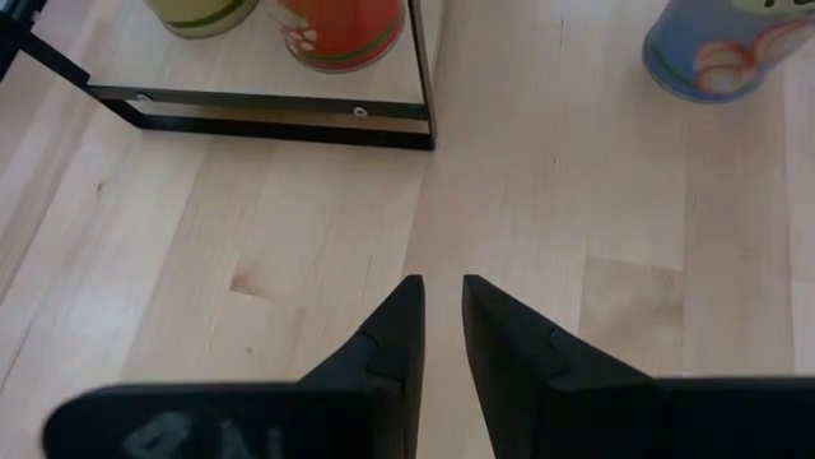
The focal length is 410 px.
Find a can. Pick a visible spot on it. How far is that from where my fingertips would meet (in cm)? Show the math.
Where the fingertips would meet: at (448, 298), depth ≈ 10.9 cm
Can: at (340, 32), depth ≈ 18.9 cm
Forward = object depth - fingertip depth = 18.9 - 10.9 = 8.0 cm
Right of the fingertips ≈ -4.2 cm
Down from the fingertips ≈ -10.9 cm
Distance = √(forward² + right² + down²) = √(8.0² + (-4.2)² + (-10.9)²) = 14.2 cm
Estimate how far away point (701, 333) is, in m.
0.196
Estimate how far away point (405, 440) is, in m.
0.061
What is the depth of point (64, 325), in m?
0.237
